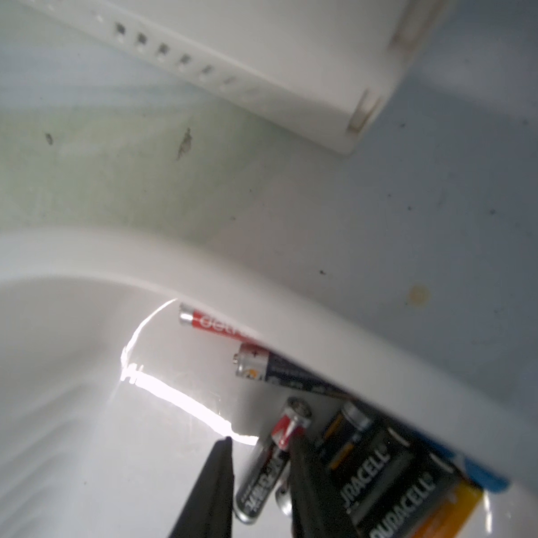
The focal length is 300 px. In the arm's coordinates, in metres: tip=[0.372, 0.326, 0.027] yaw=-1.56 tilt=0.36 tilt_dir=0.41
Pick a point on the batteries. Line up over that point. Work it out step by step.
Batteries: pixel (290, 367)
Spot straight below the gripper: (257, 430)
Offset right in the picture ≈ 0.010 m
Offset up in the picture ≈ 0.023 m
Picture right, in the arm's axes = (cos(yaw), sin(yaw)) = (cos(-1.56), sin(-1.56)) = (0.011, -1.000)
Picture up, in the arm's axes = (-sin(yaw), cos(yaw)) = (1.000, 0.011)
Move = offset right × picture right + offset up × picture up = 0.010 × (0.011, -1.000) + 0.023 × (1.000, 0.011) = (0.023, -0.010) m
Target = tip + move = (0.372, 0.326) + (0.023, -0.010) = (0.395, 0.316) m
Distance to move = √(0.023² + (-0.010)²) = 0.025 m
Lined up to begin with (within 0.02 m)? 0.025 ≥ 0.02, so no
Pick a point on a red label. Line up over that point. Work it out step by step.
Red label: pixel (214, 321)
Spot straight below the gripper: (257, 430)
Offset right in the picture ≈ -0.015 m
Offset up in the picture ≈ 0.036 m
Picture right, in the arm's axes = (cos(yaw), sin(yaw)) = (cos(-1.56), sin(-1.56)) = (0.011, -1.000)
Picture up, in the arm's axes = (-sin(yaw), cos(yaw)) = (1.000, 0.011)
Move = offset right × picture right + offset up × picture up = -0.015 × (0.011, -1.000) + 0.036 × (1.000, 0.011) = (0.036, 0.015) m
Target = tip + move = (0.372, 0.326) + (0.036, 0.015) = (0.408, 0.341) m
Distance to move = √(0.036² + 0.015²) = 0.039 m
Lined up to begin with (within 0.02 m)? 0.039 ≥ 0.02, so no
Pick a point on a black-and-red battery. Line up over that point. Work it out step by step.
Black-and-red battery: pixel (256, 485)
Spot straight below the gripper: (257, 430)
Offset right in the picture ≈ 0.000 m
Offset up in the picture ≈ -0.016 m
Picture right, in the arm's axes = (cos(yaw), sin(yaw)) = (cos(-1.56), sin(-1.56)) = (0.011, -1.000)
Picture up, in the arm's axes = (-sin(yaw), cos(yaw)) = (1.000, 0.011)
Move = offset right × picture right + offset up × picture up = 0.000 × (0.011, -1.000) + (-0.016) × (1.000, 0.011) = (-0.016, 0.000) m
Target = tip + move = (0.372, 0.326) + (-0.016, 0.000) = (0.356, 0.326) m
Distance to move = √((-0.016)² + 0.000²) = 0.016 m
Lined up to begin with (within 0.02 m)? 0.016 < 0.02, so yes
